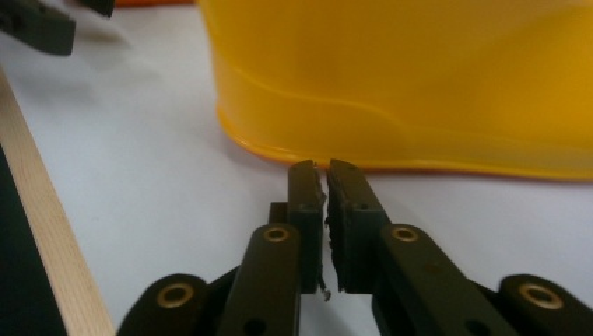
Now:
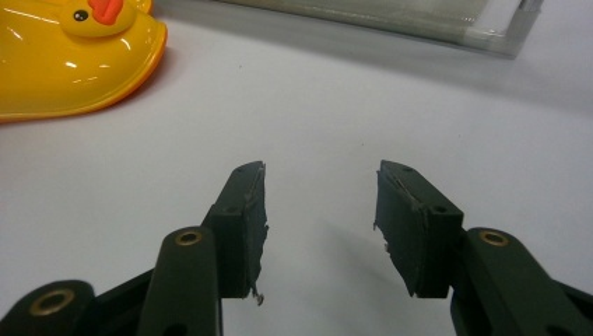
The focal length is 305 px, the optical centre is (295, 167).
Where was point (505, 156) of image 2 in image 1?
out of view
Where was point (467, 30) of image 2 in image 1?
out of view
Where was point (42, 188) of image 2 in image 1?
[204, 193]
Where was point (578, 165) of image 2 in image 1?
out of view
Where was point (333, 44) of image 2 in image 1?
out of view
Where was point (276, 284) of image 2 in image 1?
out of view
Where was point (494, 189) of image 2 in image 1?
out of view
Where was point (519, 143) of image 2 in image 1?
out of view
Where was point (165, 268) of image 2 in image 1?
on the gripper
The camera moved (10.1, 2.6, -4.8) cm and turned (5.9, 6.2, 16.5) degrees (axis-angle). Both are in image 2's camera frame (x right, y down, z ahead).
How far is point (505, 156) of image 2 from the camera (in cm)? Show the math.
In image 1: out of view, so can't triangulate
Depth: about 14.8 cm
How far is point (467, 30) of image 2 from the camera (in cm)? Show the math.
In image 1: out of view, so can't triangulate
Depth: about 19.5 cm
